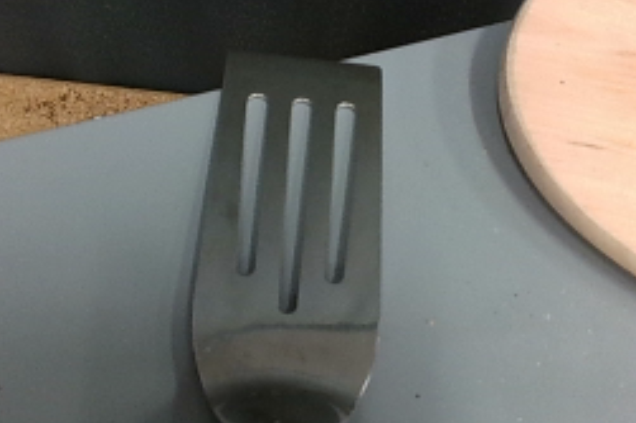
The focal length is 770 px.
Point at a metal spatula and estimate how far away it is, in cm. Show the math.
Location: (290, 267)
Edges: (202, 262), (379, 265)
Apparent span = sqrt((379 - 202)^2 + (265 - 262)^2) = 177 px
Actual span ≈ 4.1 cm
Distance = focal length * actual span / apparent span = 770 * 4.1 / 177 = 17.8 cm
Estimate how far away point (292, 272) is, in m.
0.18
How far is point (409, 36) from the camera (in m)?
0.43
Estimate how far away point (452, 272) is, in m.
0.19
